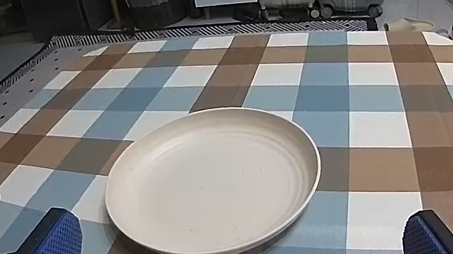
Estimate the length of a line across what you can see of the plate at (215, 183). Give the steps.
True size ≈ 19.4 cm
Edge pixels: (105, 197), (319, 169)
Size in pixels = √((319 - 105)² + (197 - 169)²) = 216 px
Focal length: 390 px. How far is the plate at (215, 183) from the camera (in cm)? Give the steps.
Depth = focal length × true size / size in pixels = 390 × 19.4 / 216 = 35.0 cm
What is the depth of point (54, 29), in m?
2.273
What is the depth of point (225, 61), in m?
0.601
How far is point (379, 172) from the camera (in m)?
0.347
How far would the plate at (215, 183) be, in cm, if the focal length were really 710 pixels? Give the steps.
Depth = focal length × true size / size in pixels = 710 × 19.4 / 216 = 63.8 cm
